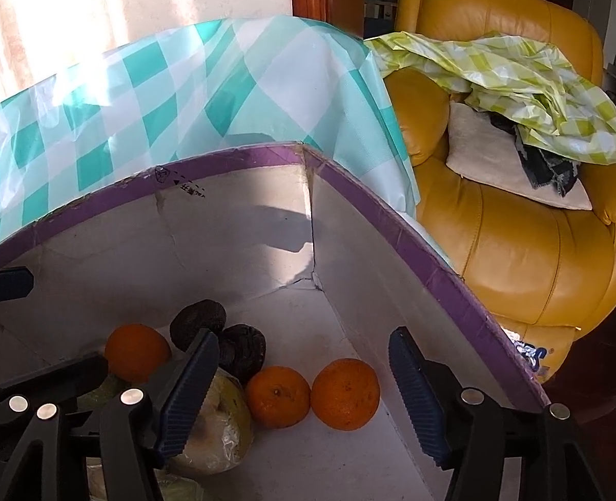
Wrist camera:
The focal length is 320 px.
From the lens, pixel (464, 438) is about 5.9 cm away.
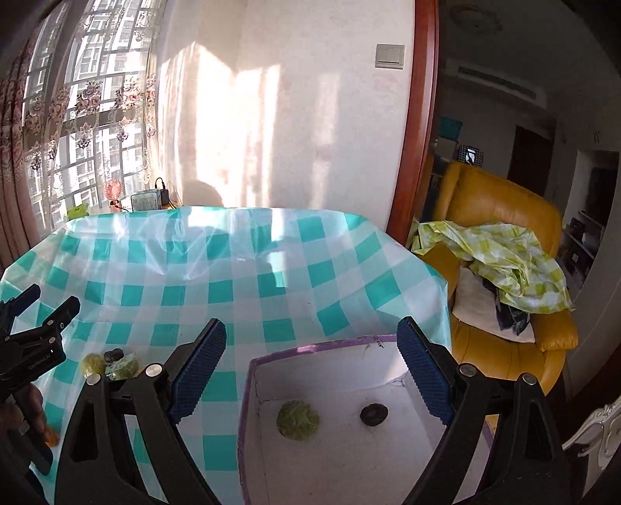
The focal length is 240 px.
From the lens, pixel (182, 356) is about 7.8 cm away.
